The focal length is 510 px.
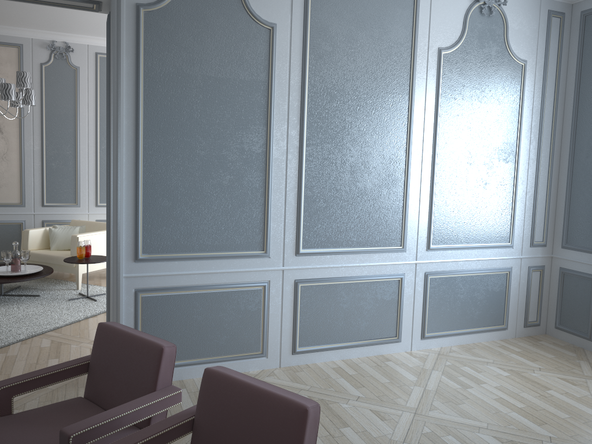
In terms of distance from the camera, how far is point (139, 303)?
9.77 feet

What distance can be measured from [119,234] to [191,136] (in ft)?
2.29

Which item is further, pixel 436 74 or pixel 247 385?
pixel 436 74

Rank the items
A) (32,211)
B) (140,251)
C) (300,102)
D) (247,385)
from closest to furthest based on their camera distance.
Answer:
(247,385)
(140,251)
(300,102)
(32,211)

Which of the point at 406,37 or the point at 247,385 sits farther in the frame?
the point at 406,37

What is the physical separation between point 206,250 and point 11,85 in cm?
255

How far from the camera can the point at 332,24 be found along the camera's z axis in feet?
10.7

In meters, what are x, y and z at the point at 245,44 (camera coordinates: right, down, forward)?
(-0.30, -1.01, 3.07)

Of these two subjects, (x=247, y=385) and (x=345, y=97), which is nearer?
(x=247, y=385)

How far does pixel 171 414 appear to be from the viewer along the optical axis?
8.85 feet

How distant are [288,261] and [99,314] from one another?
202 centimetres

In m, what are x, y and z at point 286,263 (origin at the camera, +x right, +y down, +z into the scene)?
(-0.06, 0.33, 3.31)

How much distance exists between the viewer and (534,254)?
13.6 ft

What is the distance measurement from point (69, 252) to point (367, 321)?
3.48 metres

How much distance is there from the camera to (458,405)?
291 centimetres

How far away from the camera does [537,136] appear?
4022 mm

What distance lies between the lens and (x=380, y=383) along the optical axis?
317cm

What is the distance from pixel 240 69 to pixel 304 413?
217cm

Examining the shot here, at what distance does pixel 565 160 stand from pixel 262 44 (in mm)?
2621

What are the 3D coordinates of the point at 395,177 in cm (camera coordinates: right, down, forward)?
(69, -25, 356)

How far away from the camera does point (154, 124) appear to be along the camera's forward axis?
2918 mm

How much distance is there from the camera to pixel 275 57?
3.15 meters

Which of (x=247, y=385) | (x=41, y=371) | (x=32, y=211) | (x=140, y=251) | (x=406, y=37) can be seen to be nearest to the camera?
(x=247, y=385)
